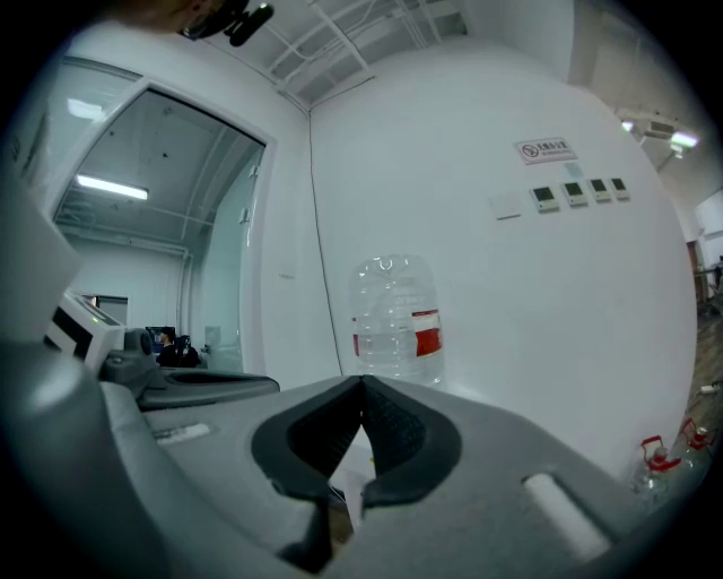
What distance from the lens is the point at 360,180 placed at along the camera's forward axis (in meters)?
0.77

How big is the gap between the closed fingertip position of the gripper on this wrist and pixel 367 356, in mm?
333

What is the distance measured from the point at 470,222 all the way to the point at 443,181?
8.06 inches

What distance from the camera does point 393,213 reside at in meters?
0.67

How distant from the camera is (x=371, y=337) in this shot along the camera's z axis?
1.358ft

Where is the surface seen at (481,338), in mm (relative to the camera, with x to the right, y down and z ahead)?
(384, 159, 473)

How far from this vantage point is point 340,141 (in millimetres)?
887

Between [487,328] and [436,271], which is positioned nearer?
[487,328]

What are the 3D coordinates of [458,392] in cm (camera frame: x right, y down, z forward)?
(32.8, 35.7, 48.7)

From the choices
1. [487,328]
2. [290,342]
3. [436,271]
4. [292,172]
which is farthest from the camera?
[292,172]

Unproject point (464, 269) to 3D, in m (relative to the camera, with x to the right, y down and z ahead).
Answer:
(0.342, -0.066, 0.518)

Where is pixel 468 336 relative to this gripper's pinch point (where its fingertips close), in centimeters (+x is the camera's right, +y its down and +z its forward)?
(35.4, 10.2, 39.0)

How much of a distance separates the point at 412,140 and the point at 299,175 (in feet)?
2.65

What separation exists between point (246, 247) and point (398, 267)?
76.7 centimetres

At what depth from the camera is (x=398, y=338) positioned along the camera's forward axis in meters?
0.38

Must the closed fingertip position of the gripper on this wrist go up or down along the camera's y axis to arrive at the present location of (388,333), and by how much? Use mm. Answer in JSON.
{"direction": "down", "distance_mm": 50}

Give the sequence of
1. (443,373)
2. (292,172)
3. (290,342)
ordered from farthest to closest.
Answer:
(292,172), (290,342), (443,373)

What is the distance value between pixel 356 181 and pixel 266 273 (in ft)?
2.15

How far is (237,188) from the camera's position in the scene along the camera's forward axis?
1.00 meters

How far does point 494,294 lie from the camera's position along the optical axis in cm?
46.4

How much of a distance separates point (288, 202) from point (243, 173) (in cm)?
55.2

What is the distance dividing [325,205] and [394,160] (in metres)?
0.43

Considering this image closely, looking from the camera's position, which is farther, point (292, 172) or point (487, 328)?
point (292, 172)

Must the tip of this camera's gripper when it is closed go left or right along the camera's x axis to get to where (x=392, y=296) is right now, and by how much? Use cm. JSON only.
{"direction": "right", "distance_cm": 7.9}

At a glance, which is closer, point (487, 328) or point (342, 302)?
point (487, 328)

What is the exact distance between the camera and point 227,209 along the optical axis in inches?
42.05

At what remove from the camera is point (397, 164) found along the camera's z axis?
26.45 inches
